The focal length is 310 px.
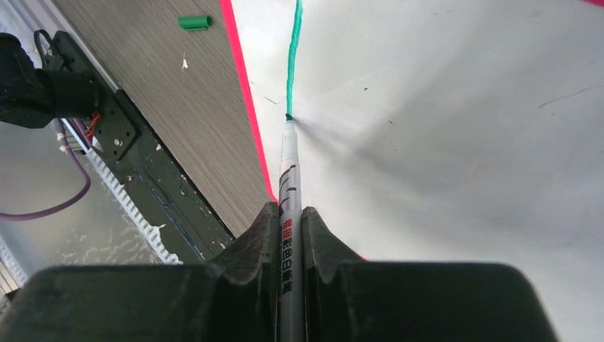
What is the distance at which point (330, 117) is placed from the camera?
16.1 centimetres

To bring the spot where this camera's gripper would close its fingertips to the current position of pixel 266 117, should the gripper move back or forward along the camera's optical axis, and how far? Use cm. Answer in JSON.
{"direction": "forward", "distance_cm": 3.8}

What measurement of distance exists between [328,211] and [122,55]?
37.1 centimetres

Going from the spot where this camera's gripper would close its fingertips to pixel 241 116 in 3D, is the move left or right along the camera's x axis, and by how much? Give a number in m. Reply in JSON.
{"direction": "left", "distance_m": 0.063}

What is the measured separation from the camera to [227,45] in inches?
13.84

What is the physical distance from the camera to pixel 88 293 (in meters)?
0.033

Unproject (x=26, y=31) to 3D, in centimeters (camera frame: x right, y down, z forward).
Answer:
(-42.1, -22.2, 47.4)

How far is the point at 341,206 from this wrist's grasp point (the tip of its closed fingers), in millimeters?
76

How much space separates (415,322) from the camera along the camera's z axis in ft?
0.101

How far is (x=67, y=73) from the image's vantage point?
39.7cm

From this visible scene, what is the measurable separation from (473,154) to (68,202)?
0.602m

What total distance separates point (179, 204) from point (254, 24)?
1.100 ft

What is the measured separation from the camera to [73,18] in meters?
0.437

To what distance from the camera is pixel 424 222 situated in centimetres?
18.8

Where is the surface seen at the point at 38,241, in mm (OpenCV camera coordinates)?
(-488, 126, 571)

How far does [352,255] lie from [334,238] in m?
0.014

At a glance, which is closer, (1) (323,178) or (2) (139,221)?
(1) (323,178)

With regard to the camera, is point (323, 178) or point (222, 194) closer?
point (323, 178)

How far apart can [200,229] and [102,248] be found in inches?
8.38

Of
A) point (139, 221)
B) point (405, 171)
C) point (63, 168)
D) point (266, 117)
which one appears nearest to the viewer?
point (405, 171)

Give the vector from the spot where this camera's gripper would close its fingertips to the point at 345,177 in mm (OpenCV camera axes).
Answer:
(33, -16, 43)

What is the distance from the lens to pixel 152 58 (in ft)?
1.297

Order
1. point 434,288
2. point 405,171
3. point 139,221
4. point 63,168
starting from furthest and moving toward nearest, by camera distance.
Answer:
point 63,168 → point 139,221 → point 405,171 → point 434,288

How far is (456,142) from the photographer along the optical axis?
13.5 cm

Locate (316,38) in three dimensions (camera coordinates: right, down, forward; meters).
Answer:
(0.008, -0.059, 0.132)

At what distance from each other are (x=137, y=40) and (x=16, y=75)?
13.5 centimetres

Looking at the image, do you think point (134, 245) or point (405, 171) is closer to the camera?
point (405, 171)
